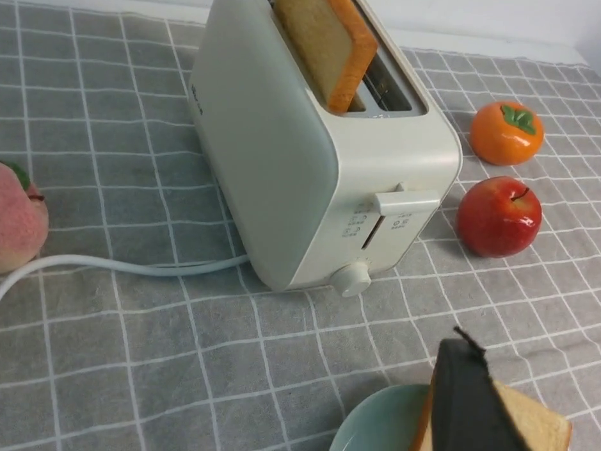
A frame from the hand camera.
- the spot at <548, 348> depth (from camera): 563 millimetres.
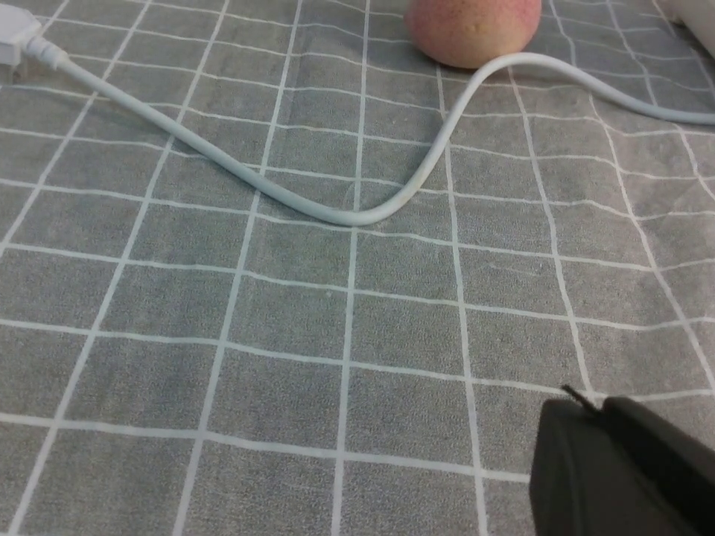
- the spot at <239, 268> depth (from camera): 265 millimetres.
